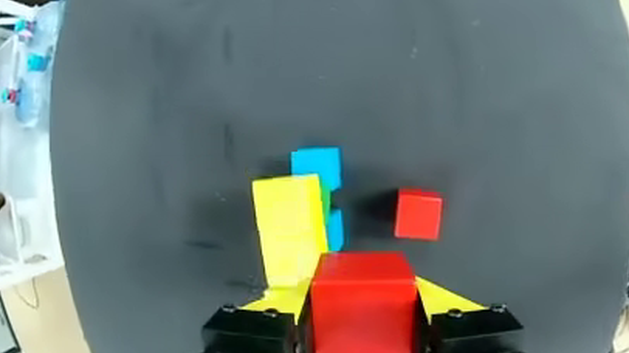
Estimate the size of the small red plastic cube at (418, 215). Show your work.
Real size: about 3.3 cm
Edges: (416, 237), (421, 191)
Size in the image = sqrt((421 - 416)^2 + (237 - 191)^2) = 46 px
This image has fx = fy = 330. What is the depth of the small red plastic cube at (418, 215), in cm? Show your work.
Depth = focal length * real size / size in the image = 330 * 3.3 / 46 = 23.7 cm
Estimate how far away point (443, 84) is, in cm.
24.6
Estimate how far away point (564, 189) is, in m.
0.241
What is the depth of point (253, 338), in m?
0.066
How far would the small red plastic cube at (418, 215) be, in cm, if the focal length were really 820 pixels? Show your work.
Depth = focal length * real size / size in the image = 820 * 3.3 / 46 = 58.8 cm
